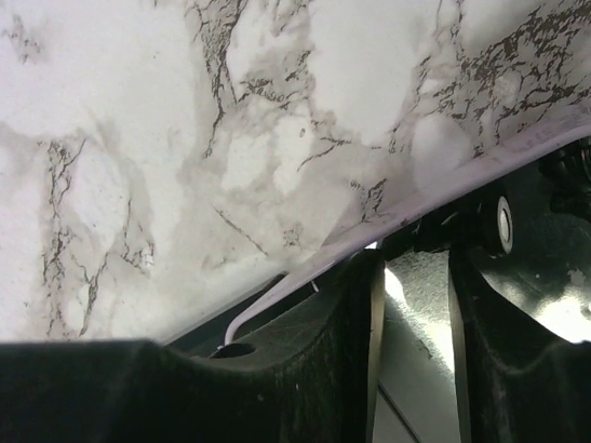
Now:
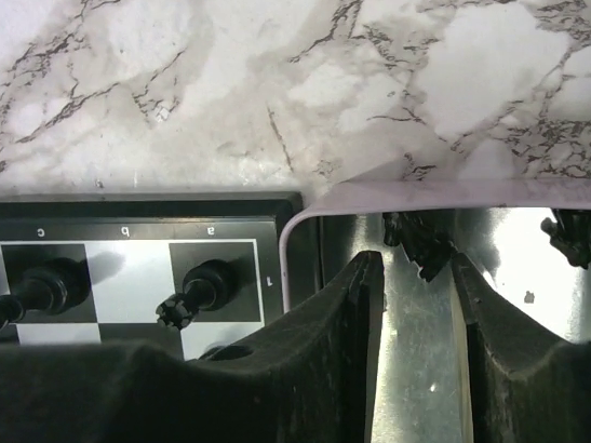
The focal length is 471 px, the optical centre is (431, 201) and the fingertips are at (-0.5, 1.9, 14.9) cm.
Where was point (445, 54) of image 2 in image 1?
[325, 60]
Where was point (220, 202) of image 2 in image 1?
[229, 310]
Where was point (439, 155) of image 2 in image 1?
[382, 165]
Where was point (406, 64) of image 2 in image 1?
[297, 94]
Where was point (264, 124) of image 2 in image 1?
[221, 226]
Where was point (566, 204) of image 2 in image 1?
[519, 158]
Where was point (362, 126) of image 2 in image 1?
[298, 179]
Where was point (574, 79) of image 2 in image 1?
out of view
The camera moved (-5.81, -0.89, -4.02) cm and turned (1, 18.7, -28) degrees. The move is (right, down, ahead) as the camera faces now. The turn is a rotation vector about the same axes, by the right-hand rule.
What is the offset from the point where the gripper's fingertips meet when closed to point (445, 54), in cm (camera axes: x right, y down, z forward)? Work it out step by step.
Same point in image 1: (325, 60)
Lens distortion: small
Corrected for the turn = (325, 60) rotated by (-1, -18.7, 28) degrees = (243, -22)
Parallax in x = 243 - 445 = -202 px
Pixels from centre = 243 - 431 = -188 px
Depth = (focal length * move right - pixels from centre * move ahead) / parallax = (471 * (-5.81) - (-188) * (-4.02)) / (-202) = (-2736.51 - 755.76) / (-202) = -3492.27 / (-202) = 17.3 cm
Right of the camera = (x - centre x) * depth / focal length = (445 - 431) * 17.3 / 471 = 0.5 cm
Down from the camera = (y - centre y) * depth / focal length = (54 - 201) * 17.3 / 471 = -5.4 cm
Offset = (right, down, depth) - fingertips = (0.5, -5.4, 17.3) - (-0.5, 1.9, 14.9) = (1.0, -7.3, 2.4) cm
Would the fingertips close on that exact spot? no
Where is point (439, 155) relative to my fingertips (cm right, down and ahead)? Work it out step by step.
Same point in image 1: (382, 165)
Lens distortion: small
Corrected for the turn = (382, 165) rotated by (-1, -18.7, 28) degrees = (246, 111)
Parallax in x = 246 - 439 = -193 px
Pixels from centre = 246 - 431 = -185 px
Depth = (focal length * move right - pixels from centre * move ahead) / parallax = (471 * (-5.81) - (-185) * (-4.02)) / (-193) = (-2736.51 - 743.7) / (-193) = -3480.21 / (-193) = 18.0 cm
Right of the camera = (x - centre x) * depth / focal length = (439 - 431) * 18.0 / 471 = 0.3 cm
Down from the camera = (y - centre y) * depth / focal length = (155 - 201) * 18.0 / 471 = -1.8 cm
Offset = (right, down, depth) - fingertips = (0.3, -1.8, 18.0) - (-0.5, 1.9, 14.9) = (0.8, -3.7, 3.1) cm
Would the fingertips close on that exact spot? no
